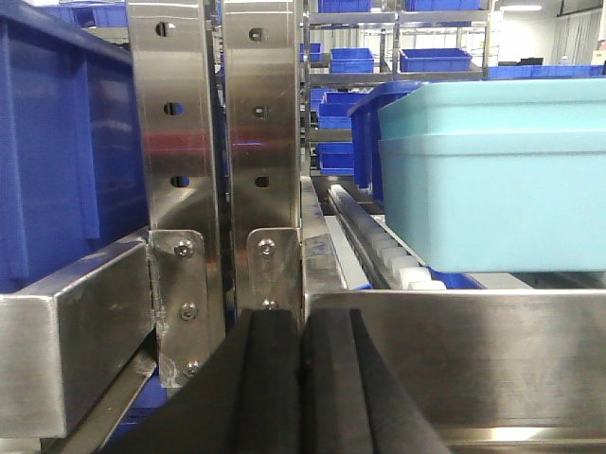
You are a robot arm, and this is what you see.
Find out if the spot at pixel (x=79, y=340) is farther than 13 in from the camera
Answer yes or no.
no
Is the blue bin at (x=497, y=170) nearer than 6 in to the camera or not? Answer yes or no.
no
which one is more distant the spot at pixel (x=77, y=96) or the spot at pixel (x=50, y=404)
spot at pixel (x=77, y=96)
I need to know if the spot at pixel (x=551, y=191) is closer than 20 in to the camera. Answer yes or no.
yes
